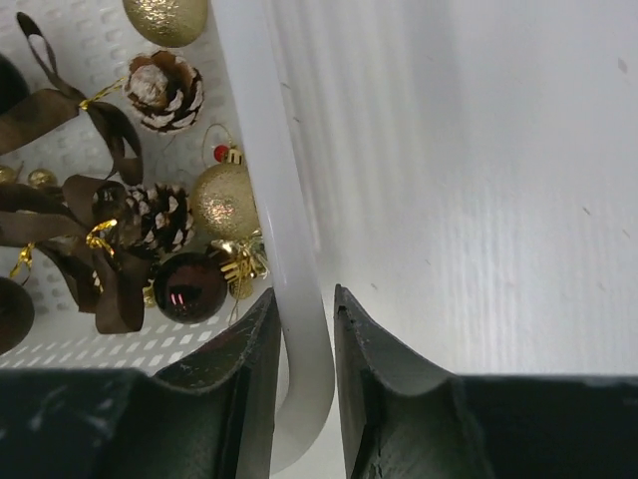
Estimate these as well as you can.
What is the distance between the camera and the dark bauble seen at (189, 287) (inches)?
6.8
What is the distance between the camera and point (243, 53) (inches)?
4.7
What is the distance between the camera and point (595, 242) (inches)?
7.8
What is the distance between the camera and point (472, 210) (inches)?
8.1
